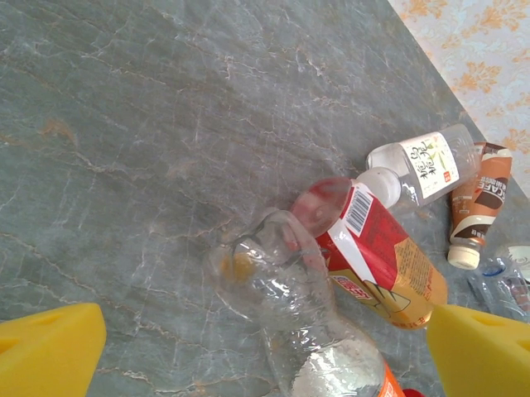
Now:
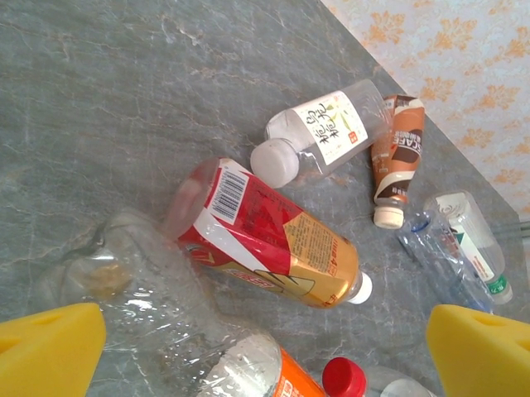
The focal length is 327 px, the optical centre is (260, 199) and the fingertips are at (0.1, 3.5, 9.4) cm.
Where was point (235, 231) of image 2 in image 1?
[359, 242]
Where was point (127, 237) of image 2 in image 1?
[287, 227]
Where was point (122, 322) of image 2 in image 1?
[270, 300]
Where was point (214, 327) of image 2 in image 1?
[336, 322]
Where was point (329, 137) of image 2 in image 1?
[428, 173]
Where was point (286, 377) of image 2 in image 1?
[388, 380]
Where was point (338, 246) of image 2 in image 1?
[433, 273]
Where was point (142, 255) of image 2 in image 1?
[296, 246]
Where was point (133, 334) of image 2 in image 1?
[273, 311]
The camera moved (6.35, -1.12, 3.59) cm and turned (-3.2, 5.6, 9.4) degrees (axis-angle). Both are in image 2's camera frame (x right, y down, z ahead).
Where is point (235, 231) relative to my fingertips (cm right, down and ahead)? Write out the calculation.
Same point in image 1: (359, 242)
Lens distortion: small
Corrected for the turn = (359, 242) rotated by (3.2, -5.6, -9.4) degrees = (329, 209)
Disparity in x = 329 − 235 = 94 px
Pixels from centre = 329 − 260 = 69 px
Depth = (focal length × move right − pixels from centre × move ahead) / disparity = (327 × 6.35 − 69 × 3.59) / 94 = (2076.45 − 247.71) / 94 = 1828.74 / 94 = 19.5 cm
Right of the camera = (x − centre x) × depth / focal length = (235 − 260) × 19.5 / 327 = -1.5 cm
Down from the camera = (y − centre y) × depth / focal length = (231 − 199) × 19.5 / 327 = 1.9 cm
From the fingertips = (right, down, depth) − fingertips = (-1.5, 1.9, 19.5) − (0.1, 3.5, 9.4) = (-1.6, -1.6, 10.1) cm
Between the fingers? no
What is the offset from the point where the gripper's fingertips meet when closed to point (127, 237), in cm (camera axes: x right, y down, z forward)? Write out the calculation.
Same point in image 1: (287, 227)
Lens distortion: small
Corrected for the turn = (287, 227) rotated by (3.2, -5.6, -9.4) degrees = (258, 207)
Disparity in x = 258 − 127 = 131 px
Pixels from centre = 258 − 260 = -2 px
Depth = (focal length × move right − pixels from centre × move ahead) / disparity = (327 × 6.35 − (-2) × 3.59) / 131 = (2076.45 − (-7.18)) / 131 = 2083.63 / 131 = 15.9 cm
Right of the camera = (x − centre x) × depth / focal length = (127 − 260) × 15.9 / 327 = -6.5 cm
Down from the camera = (y − centre y) × depth / focal length = (237 − 199) × 15.9 / 327 = 1.8 cm
From the fingertips = (right, down, depth) − fingertips = (-6.5, 1.8, 15.9) − (0.1, 3.5, 9.4) = (-6.6, -1.7, 6.5) cm
Between the fingers? no
